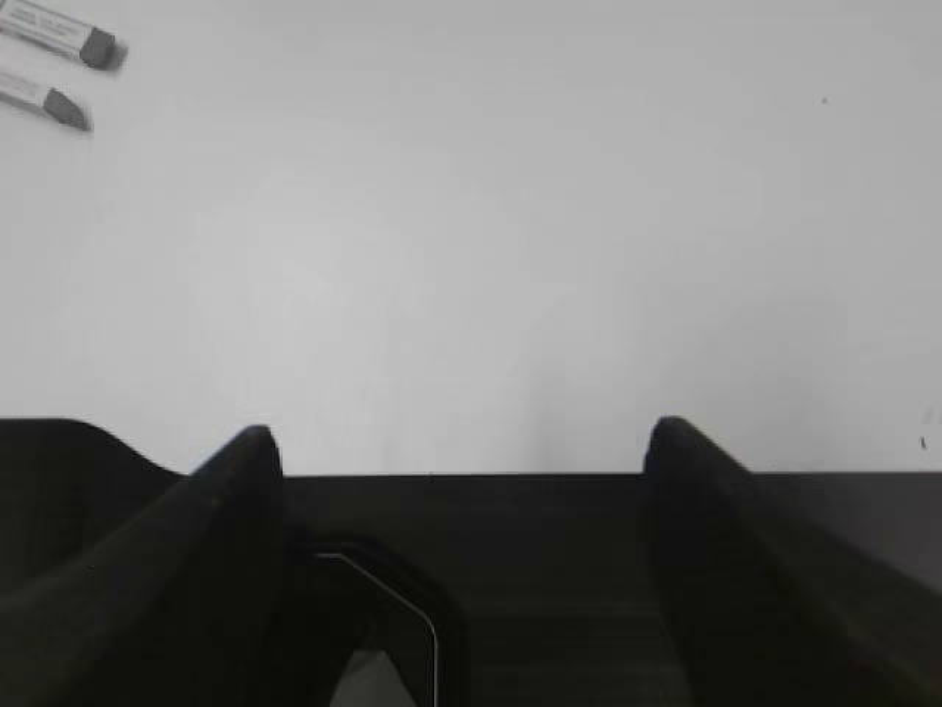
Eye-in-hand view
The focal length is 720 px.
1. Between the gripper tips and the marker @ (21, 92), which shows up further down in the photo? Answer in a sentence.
The gripper tips are further down in the photo.
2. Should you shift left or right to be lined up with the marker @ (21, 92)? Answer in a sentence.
The marker @ (21, 92) lies to the gripper's left.
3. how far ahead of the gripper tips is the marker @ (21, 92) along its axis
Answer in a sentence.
The forward offset of the marker @ (21, 92) from the gripper's fingertips along the approach axis is 0.233 m.
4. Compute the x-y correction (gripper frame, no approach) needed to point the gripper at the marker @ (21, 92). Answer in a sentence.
The in-plane displacement from the gripper axis to the marker @ (21, 92) amounts to 0.187 m to the left and 0.035 m up.
